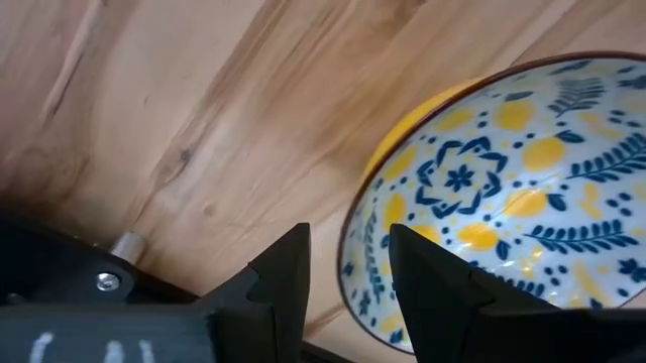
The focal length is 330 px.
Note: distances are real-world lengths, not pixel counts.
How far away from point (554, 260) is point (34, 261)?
21.3cm

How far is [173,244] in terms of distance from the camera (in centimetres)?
16.6

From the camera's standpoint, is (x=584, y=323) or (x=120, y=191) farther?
(x=120, y=191)

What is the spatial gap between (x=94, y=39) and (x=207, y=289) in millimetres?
133

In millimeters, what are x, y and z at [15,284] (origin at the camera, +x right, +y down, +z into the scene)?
(-130, 42, 136)

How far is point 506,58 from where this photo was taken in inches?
5.26

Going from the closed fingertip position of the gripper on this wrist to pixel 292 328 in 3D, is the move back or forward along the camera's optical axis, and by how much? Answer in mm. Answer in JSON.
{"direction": "back", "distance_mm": 37}

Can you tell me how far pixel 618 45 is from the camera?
136 millimetres

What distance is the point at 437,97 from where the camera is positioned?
0.453 feet

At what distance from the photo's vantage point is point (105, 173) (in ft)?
0.464

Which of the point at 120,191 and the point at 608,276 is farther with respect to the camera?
the point at 120,191

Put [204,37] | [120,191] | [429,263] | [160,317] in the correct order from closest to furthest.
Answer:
[160,317], [429,263], [204,37], [120,191]

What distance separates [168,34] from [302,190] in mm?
83

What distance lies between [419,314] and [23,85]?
0.156 m

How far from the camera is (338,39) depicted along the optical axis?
0.124 metres

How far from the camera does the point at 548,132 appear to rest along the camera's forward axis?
0.122 metres

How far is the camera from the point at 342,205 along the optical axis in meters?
0.164

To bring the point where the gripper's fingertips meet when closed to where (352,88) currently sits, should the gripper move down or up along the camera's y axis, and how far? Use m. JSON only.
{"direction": "up", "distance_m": 0.059}

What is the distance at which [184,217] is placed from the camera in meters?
0.158

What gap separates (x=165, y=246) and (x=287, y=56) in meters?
0.113

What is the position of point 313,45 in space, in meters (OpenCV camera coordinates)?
(-0.004, -0.053, 0.124)

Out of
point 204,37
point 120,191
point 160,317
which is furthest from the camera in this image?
point 120,191

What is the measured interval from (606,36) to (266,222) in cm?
16.8

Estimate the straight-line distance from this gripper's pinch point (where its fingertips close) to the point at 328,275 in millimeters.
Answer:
87

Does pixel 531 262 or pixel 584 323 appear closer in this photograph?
pixel 584 323

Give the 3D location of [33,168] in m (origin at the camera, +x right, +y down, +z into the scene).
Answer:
(-0.123, -0.007, 0.137)

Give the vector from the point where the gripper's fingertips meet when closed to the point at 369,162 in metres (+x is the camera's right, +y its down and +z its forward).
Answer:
(0.011, -0.029, 0.041)
